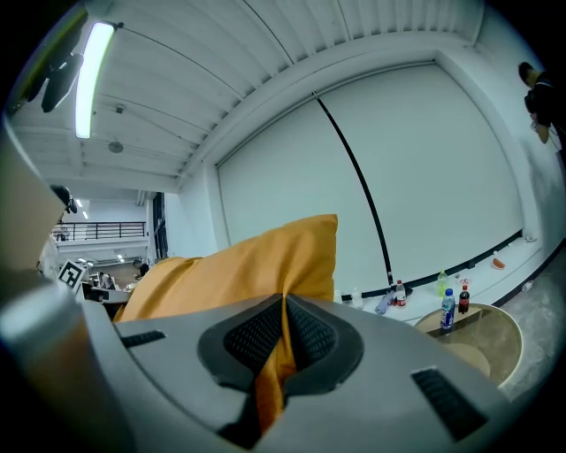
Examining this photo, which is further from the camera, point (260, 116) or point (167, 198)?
point (167, 198)

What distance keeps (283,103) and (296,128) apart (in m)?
0.403

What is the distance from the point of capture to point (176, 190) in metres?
2.329

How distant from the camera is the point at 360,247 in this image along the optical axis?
101.5cm

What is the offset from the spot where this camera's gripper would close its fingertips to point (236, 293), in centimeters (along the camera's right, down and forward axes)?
(-3.9, 1.0, 1.2)

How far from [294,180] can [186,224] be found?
215.3 centimetres

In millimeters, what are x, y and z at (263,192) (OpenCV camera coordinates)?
(-241, -412, 1501)

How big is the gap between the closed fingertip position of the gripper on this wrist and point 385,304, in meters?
1.126

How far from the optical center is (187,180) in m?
2.184

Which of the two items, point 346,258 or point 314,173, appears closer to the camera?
point 346,258

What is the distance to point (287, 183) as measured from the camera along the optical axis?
4.403 ft

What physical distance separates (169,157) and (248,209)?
182.3 centimetres

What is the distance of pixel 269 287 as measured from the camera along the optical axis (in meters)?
0.112

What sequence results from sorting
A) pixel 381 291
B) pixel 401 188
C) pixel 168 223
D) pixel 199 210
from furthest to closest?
pixel 168 223, pixel 199 210, pixel 381 291, pixel 401 188

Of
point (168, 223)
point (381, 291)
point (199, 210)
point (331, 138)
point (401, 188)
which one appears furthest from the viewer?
point (168, 223)

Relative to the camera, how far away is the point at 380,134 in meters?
0.880

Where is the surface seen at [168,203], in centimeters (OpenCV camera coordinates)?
(-298.7, -62.7, 279.7)

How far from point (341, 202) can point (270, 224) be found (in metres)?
0.767

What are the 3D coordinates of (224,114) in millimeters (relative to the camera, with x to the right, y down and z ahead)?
(-826, -1572, 1426)

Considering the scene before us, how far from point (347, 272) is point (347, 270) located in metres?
0.016

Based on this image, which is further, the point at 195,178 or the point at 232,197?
the point at 195,178

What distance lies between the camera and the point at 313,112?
46.33 inches

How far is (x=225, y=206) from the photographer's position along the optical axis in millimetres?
1855

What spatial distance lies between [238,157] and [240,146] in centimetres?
17.4

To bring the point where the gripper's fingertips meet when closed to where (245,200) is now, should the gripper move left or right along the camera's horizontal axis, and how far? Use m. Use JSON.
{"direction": "left", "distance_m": 0.484}

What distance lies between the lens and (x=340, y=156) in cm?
107.4

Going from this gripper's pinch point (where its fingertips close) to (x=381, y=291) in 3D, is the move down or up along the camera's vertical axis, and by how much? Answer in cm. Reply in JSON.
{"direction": "down", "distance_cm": 49.5}
